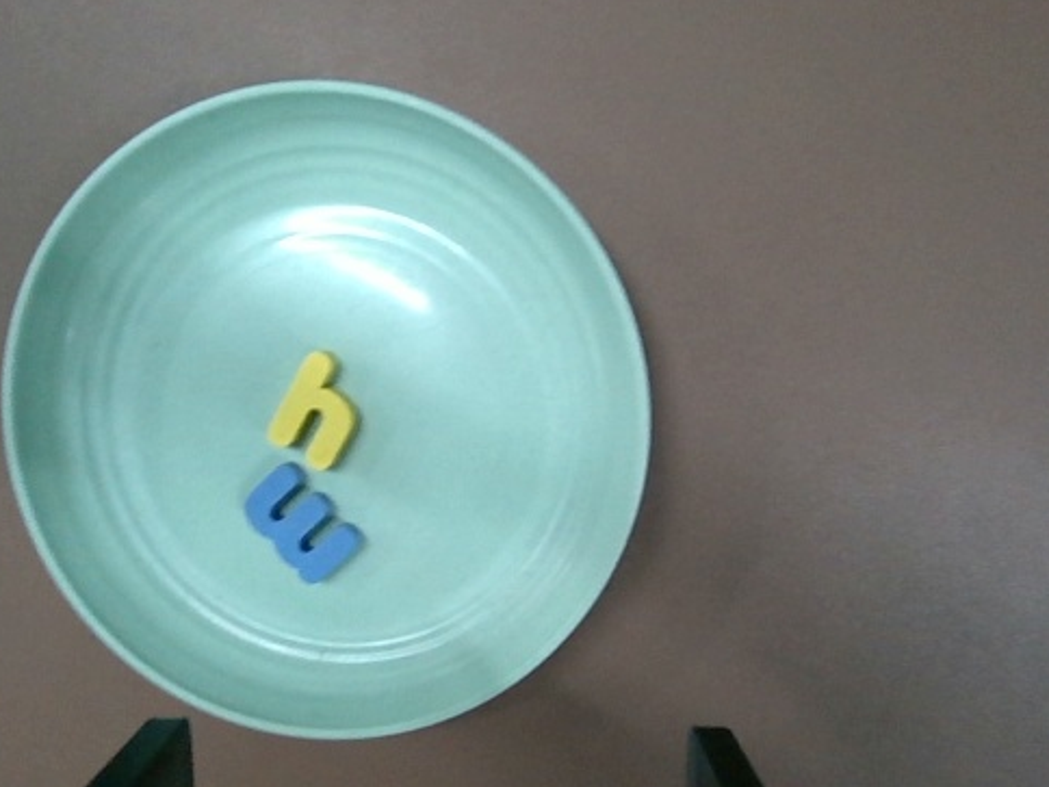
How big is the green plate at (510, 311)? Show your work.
Real size ≈ 19.8 cm
Edge pixels: (327, 83), (327, 738)
Apparent size = 738 − 83 = 655 px
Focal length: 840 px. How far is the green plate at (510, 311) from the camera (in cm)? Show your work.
Distance from the camera = focal length × real size ÷ apparent size = 840 × 19.8 ÷ 655 = 25.4 cm
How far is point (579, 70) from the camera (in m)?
0.258
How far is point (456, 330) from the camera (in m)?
0.266
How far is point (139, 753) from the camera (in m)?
0.134
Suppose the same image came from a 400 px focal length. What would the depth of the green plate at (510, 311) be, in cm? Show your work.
Distance from the camera = focal length × real size ÷ apparent size = 400 × 19.8 ÷ 655 = 12.1 cm
